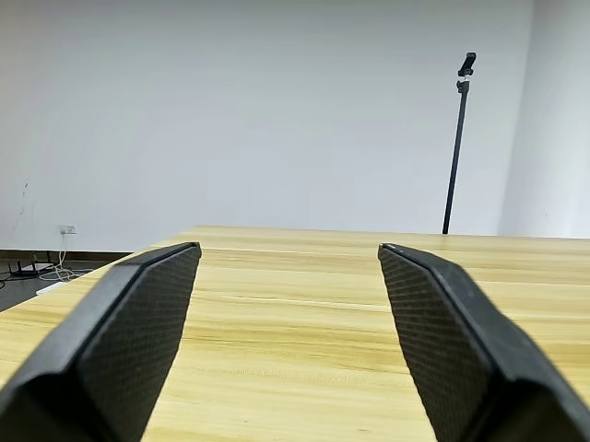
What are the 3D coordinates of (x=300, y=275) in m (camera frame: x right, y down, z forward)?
(0.007, 0.076, 0.536)

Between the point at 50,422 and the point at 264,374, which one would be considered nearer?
the point at 50,422

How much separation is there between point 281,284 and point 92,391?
0.442 meters

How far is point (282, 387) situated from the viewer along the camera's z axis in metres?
0.270

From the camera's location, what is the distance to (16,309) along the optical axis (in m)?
0.391

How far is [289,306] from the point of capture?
0.416 metres

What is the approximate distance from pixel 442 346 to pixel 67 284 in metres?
0.604

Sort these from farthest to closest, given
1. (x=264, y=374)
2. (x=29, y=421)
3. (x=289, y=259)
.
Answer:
(x=289, y=259)
(x=264, y=374)
(x=29, y=421)

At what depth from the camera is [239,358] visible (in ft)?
1.008

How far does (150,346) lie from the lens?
2.70 inches

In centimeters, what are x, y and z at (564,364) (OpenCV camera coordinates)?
(30.0, 14.3, 30.8)

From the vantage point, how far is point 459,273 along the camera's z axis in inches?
2.66

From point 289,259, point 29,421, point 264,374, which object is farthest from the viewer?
point 289,259

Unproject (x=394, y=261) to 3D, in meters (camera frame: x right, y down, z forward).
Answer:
(0.031, 0.008, 0.088)

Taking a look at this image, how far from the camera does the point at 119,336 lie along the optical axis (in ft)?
0.188

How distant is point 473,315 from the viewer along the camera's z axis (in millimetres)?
57

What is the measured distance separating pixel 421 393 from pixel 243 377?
24.9 cm

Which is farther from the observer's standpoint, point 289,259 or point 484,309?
point 289,259

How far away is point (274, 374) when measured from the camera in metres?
0.287

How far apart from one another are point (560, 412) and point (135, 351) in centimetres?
7.8

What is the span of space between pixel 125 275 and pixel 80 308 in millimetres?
11
